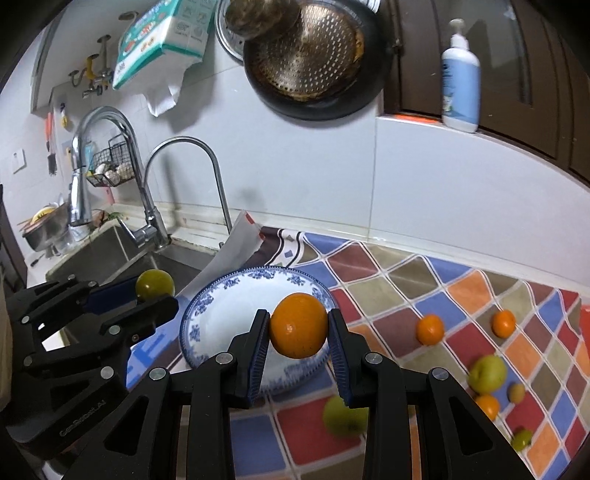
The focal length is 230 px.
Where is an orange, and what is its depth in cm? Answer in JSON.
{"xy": [298, 331], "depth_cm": 10.6}
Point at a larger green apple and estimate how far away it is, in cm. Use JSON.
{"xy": [343, 420], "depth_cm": 15.6}
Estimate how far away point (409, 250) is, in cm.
34.4
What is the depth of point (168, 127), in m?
0.43
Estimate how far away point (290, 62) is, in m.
0.23
